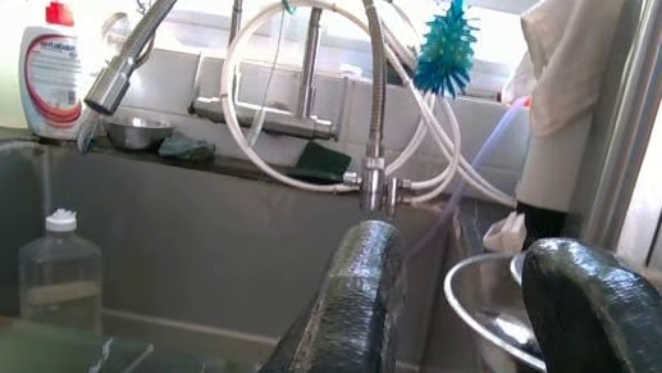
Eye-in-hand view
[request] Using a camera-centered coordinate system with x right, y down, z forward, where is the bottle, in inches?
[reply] -15.0, 1.2, 22.5
